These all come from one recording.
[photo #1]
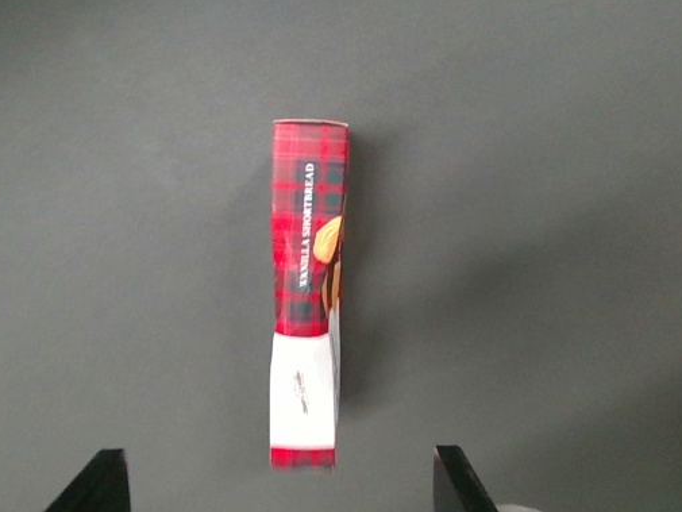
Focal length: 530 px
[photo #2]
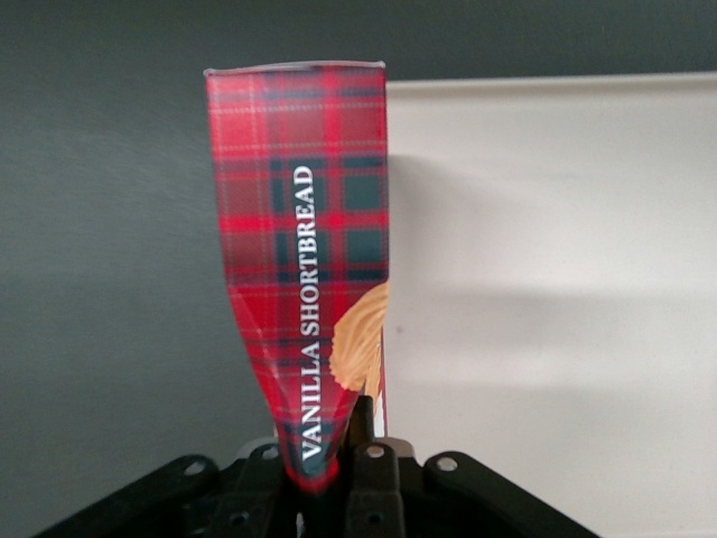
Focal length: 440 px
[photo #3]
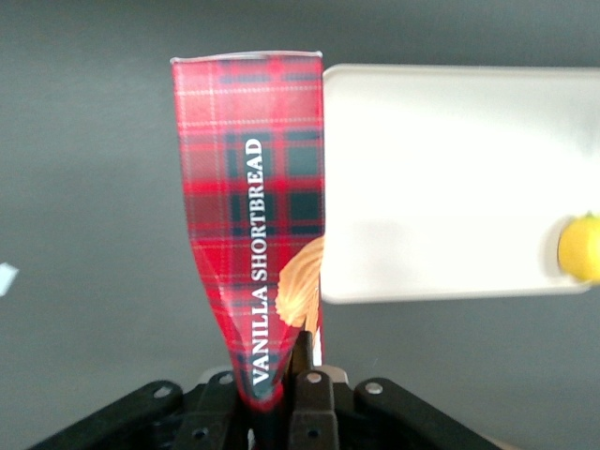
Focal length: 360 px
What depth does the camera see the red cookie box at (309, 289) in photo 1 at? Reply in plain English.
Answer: 288 mm or so.
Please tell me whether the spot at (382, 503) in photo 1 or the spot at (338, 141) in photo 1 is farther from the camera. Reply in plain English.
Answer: The spot at (382, 503) in photo 1 sits farther back.
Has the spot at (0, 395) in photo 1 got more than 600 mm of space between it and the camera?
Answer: No.
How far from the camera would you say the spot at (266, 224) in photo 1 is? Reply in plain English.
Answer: 390 mm.
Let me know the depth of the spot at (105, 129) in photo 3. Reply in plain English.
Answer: It's 382 mm away.
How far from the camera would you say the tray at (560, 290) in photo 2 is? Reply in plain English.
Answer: Around 240 mm.
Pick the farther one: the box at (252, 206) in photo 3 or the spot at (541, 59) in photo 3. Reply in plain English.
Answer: The spot at (541, 59) in photo 3 is farther.
